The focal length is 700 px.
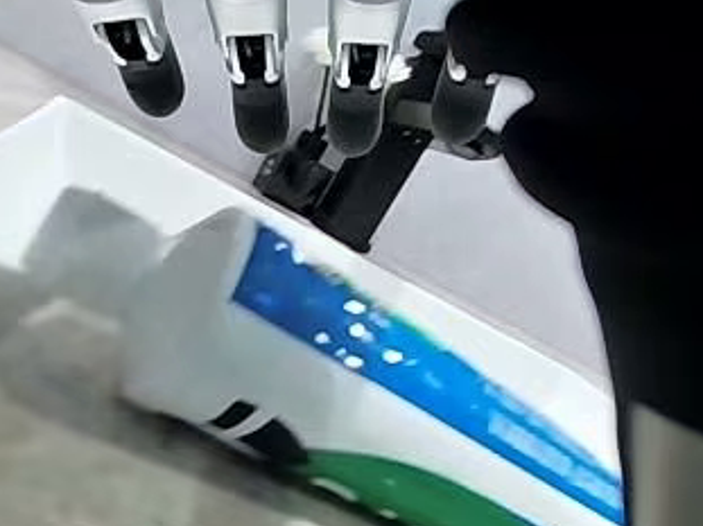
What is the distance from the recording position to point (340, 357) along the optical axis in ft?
0.490

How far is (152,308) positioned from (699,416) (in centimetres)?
10.5

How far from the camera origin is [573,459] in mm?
178

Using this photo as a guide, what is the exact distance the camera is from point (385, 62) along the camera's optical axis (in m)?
0.149

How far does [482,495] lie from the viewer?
6.40 inches

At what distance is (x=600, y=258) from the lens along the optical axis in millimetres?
73

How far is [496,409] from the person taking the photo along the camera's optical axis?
167 millimetres

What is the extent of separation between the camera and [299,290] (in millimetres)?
153

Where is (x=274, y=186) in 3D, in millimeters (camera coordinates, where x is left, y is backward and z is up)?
(65, -595, 65)

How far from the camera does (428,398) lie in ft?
0.514

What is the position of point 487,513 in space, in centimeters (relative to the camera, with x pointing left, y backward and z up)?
(-3.1, -16.5, -5.7)

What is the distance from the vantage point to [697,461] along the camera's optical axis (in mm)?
85

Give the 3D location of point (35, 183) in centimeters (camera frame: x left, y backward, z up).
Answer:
(11.4, -25.4, 2.9)

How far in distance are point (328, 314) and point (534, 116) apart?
88 millimetres
